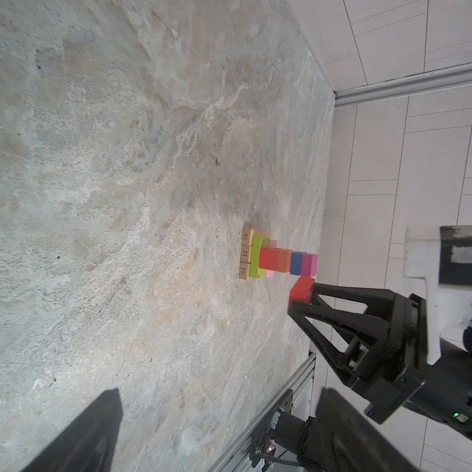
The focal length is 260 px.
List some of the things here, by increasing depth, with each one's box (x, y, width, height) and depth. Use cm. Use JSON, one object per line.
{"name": "pink block", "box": [301, 254, 17, 23], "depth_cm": 37.5}
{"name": "wooden block", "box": [277, 249, 16, 24], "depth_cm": 38.2}
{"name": "blue block", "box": [290, 252, 14, 24], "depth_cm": 38.5}
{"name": "green block", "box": [249, 236, 20, 42], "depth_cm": 40.8}

